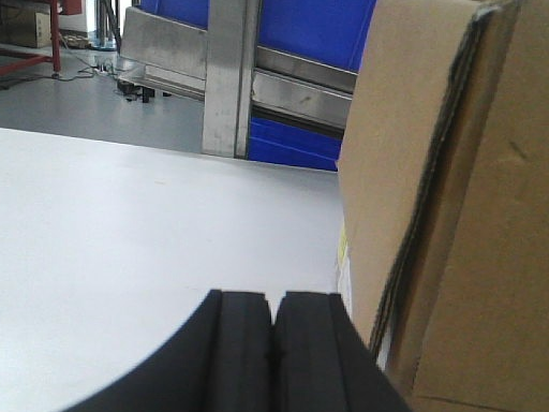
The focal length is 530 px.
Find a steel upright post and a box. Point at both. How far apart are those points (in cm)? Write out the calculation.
Steel upright post: at (231, 67), depth ~ 69.0 cm
Box: at (489, 218), depth ~ 15.8 cm
Difference in the image plane ~ 22.0 cm
Depth difference = 69.0 - 15.8 = 53.2 cm
Distance = sqrt(difference in the image plane**2 + depth difference**2) = sqrt(22.0**2 + 53.2**2) = 57.6 cm
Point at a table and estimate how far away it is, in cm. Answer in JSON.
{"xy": [92, 249], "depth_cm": 48.1}
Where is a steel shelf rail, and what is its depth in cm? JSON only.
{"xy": [295, 88], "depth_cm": 71.4}
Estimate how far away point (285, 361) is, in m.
0.086
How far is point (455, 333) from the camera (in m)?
0.176
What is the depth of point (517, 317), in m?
0.170
